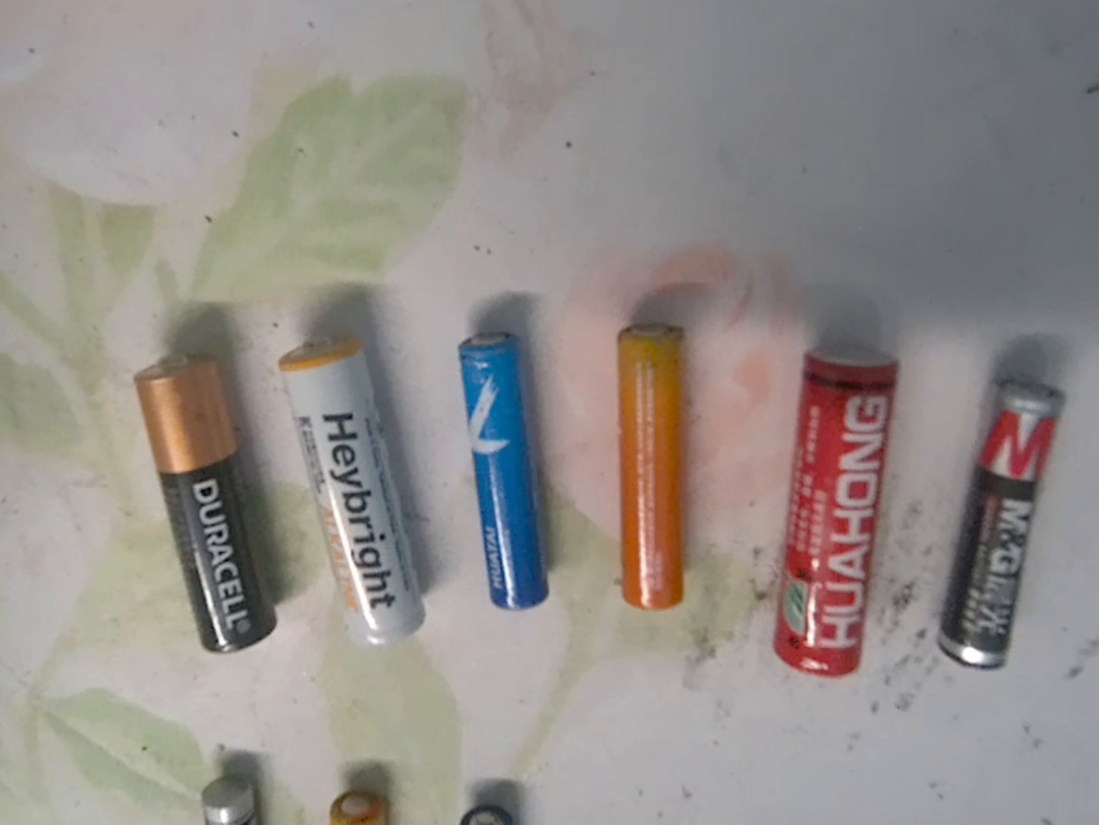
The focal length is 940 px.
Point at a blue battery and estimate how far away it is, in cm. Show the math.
Position in the image: (493, 368)
Opposite edges: (487, 333), (521, 610)
Size in pixels = √((521 − 487)² + (610 − 333)²) = 279 px
Real size ≈ 4.4 cm
Depth = focal length × real size / size in pixels = 940 × 4.4 / 279 = 14.8 cm
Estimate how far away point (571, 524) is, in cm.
16.3
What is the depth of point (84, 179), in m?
0.161
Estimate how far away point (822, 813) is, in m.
0.170
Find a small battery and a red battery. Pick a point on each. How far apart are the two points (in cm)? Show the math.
Small battery: at (1023, 421), depth ≈ 13.9 cm
Red battery: at (846, 397), depth ≈ 13.8 cm
Offset in the image plane ≈ 2.7 cm
Depth offset = 13.9 − 13.8 = 0.1 cm
Straight-line distance = √(offset in the image plane² + depth offset²) = √(2.7² + 0.1²) = 2.7 cm
